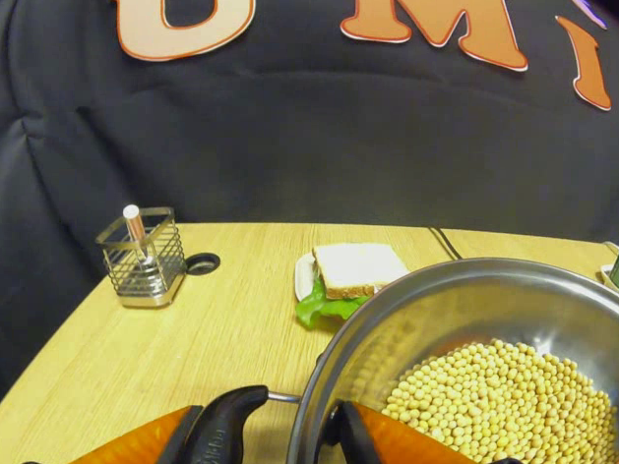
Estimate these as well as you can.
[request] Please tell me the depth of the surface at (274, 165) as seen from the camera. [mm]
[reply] The depth is 514 millimeters.
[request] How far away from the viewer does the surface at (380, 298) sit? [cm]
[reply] Somewhere near 15.7 centimeters.
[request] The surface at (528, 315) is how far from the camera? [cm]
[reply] About 18.9 centimeters.
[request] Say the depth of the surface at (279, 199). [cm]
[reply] The depth is 54.9 centimeters.
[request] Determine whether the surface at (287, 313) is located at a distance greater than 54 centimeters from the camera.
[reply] No.
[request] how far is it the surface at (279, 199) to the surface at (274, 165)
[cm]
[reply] approx 7.1 centimeters
